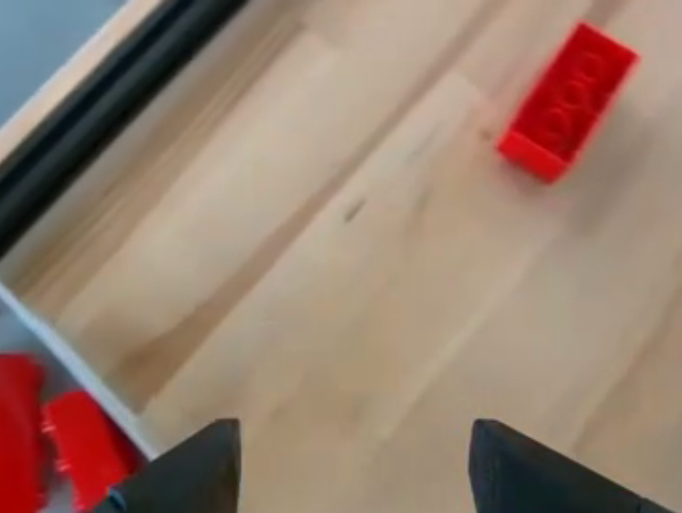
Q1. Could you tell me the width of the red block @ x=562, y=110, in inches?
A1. My estimate is 1.2 in.

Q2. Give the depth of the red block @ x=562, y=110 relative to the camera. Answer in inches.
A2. 10.5 in from the camera.

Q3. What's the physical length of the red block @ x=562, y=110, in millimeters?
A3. I'd say 68 mm.

